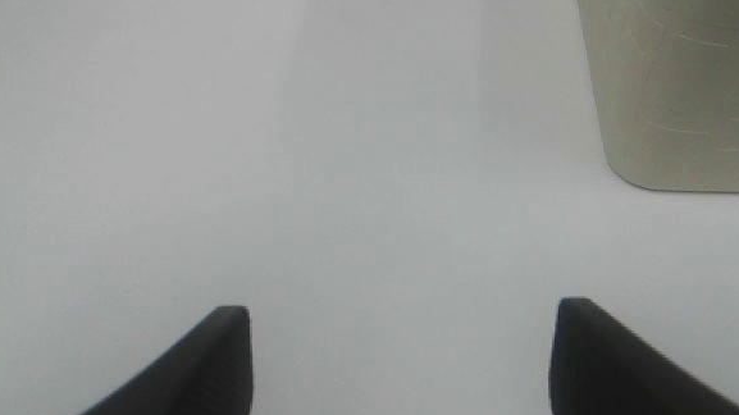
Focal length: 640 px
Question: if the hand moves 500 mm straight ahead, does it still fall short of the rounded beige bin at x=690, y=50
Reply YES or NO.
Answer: NO

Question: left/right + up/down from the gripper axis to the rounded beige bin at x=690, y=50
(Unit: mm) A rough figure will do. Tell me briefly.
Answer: Roughly 153 mm right and 18 mm up.

